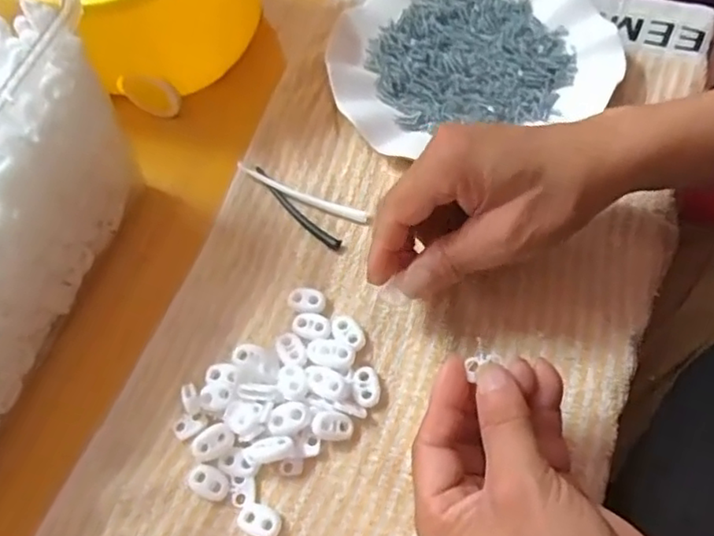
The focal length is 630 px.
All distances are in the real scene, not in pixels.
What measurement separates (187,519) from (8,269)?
0.156 metres

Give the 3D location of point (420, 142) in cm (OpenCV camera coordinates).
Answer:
(4.1, -8.0, 40.2)

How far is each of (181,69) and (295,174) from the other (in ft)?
0.344

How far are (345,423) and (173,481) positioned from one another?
0.096 m

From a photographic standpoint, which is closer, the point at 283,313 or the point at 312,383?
the point at 312,383

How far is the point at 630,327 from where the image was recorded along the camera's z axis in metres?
0.338

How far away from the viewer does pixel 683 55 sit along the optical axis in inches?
16.60

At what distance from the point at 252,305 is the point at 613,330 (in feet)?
0.682

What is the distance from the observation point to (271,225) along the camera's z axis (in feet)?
1.306

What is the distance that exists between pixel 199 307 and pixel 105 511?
122 mm

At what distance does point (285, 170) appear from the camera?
0.419 m

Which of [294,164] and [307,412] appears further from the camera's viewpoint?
[294,164]

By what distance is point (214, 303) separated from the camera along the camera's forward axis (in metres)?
0.383

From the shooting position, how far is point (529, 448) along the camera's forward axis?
248 mm

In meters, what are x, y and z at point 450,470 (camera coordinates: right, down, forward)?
(0.042, 0.090, 0.274)

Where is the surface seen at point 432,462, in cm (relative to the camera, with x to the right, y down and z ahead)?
(3.4, 8.6, 27.6)

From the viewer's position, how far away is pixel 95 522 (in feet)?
1.092

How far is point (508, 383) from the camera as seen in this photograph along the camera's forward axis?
0.276 m

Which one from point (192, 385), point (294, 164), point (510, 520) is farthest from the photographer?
point (294, 164)

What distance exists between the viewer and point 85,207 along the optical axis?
377 mm

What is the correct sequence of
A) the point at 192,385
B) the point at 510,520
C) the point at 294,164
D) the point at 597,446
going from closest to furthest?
the point at 510,520
the point at 597,446
the point at 192,385
the point at 294,164

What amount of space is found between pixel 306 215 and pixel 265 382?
113 mm
